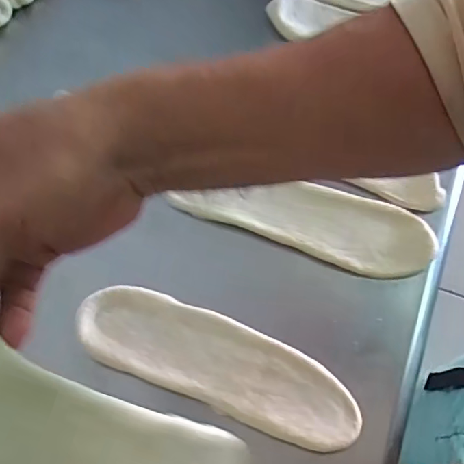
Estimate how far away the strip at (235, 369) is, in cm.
40.8
